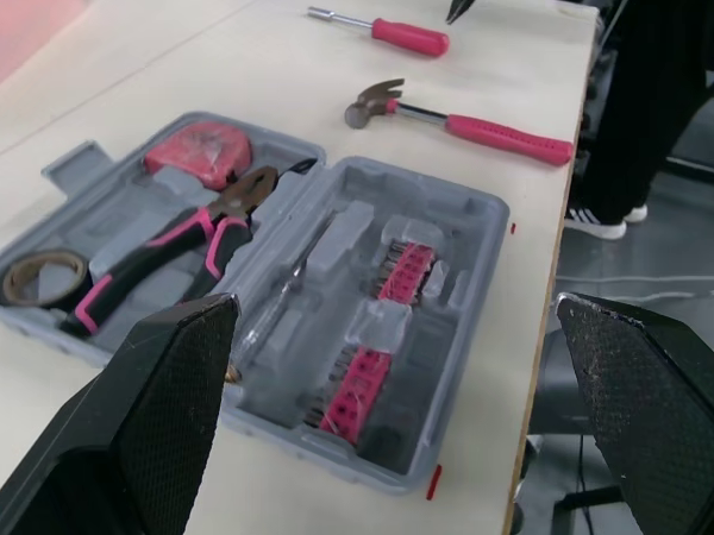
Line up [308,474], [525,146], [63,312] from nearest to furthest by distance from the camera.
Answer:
[308,474]
[63,312]
[525,146]

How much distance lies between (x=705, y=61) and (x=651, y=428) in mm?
1165

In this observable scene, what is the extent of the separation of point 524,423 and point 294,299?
0.429ft

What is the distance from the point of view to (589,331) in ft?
0.300

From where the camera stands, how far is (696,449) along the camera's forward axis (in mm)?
62

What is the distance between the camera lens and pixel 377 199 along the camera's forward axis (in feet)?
1.021

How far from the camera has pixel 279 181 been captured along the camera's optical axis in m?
0.307

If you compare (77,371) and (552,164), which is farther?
(552,164)

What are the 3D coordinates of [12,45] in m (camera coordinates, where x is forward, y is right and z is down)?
(0.400, -0.298, -0.192)

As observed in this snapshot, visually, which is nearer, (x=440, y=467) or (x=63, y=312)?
(x=440, y=467)

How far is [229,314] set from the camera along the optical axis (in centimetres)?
9.3

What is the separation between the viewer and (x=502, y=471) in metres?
0.207

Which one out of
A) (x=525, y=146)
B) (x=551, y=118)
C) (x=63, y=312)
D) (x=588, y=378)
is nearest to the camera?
(x=588, y=378)

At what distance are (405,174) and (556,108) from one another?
212 mm

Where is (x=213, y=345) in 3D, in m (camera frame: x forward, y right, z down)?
(0.085, -0.026, 0.014)

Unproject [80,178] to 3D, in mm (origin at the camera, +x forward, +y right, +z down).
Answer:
(285, -170, -55)

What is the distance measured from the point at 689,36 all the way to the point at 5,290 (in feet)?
3.844

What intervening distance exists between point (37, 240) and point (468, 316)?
240 mm

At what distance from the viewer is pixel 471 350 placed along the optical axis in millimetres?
248

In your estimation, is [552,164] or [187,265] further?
[552,164]

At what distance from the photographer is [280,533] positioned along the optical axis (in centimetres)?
18.0

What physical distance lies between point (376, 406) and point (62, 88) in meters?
0.380

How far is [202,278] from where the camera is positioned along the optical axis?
25.0 centimetres
